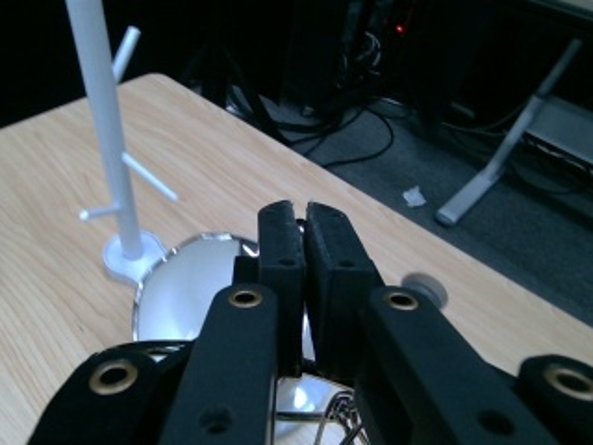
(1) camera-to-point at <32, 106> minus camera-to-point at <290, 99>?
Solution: -0.72 meters
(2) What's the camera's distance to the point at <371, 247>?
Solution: 0.46 meters
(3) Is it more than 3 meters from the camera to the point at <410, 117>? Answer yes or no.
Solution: No
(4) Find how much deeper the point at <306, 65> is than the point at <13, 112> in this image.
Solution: 0.62 meters
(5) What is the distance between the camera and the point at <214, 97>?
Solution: 1.60 meters
